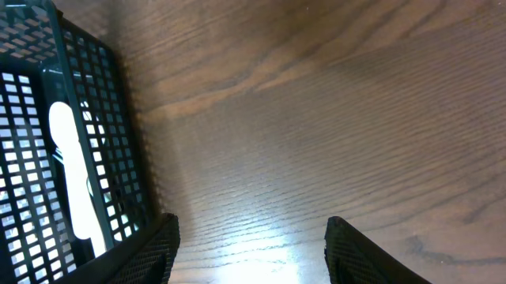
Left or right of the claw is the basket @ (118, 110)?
left
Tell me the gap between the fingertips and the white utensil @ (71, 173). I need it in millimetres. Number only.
282
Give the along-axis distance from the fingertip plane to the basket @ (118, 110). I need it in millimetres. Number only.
184
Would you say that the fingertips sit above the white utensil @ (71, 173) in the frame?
no
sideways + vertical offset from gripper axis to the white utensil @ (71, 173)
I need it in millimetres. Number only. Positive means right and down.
(-205, 83)
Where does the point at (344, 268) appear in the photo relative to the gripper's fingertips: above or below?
below
